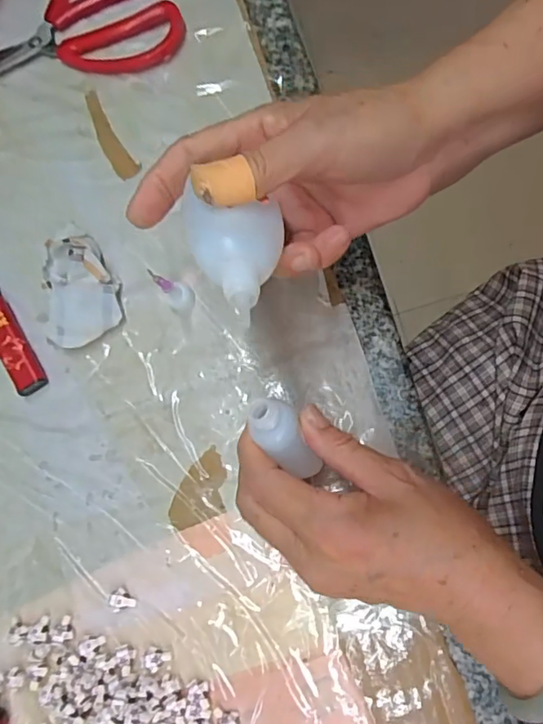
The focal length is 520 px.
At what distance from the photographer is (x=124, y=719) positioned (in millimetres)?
273

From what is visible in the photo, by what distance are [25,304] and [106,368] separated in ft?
0.231

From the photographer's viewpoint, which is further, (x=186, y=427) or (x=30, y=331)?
(x=30, y=331)

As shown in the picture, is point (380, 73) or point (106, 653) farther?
point (380, 73)

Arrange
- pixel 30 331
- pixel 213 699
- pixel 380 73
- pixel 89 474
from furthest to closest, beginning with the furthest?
pixel 380 73, pixel 30 331, pixel 89 474, pixel 213 699

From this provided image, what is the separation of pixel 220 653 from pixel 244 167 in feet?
0.827

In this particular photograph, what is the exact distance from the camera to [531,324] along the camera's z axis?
0.360 metres

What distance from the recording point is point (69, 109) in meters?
0.399

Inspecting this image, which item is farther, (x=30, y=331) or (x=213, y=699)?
(x=30, y=331)

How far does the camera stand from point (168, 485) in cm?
31.8

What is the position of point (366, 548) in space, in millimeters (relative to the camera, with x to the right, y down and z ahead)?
(40, 79, 207)

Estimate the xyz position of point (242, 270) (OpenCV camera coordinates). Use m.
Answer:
(-0.010, -0.037, 0.224)

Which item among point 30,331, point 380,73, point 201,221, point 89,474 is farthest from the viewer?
point 380,73

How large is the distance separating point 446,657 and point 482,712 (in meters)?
0.035

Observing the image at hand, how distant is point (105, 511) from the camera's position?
0.321m

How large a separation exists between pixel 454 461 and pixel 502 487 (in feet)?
0.133

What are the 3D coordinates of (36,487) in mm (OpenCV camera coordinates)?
(-139, 78, 333)

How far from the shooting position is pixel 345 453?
24.0 cm

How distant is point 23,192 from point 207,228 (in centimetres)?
21.2

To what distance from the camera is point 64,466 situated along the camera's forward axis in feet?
1.094

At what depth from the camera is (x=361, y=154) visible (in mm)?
238

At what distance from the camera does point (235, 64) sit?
38.4cm

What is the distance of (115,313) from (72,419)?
0.071m
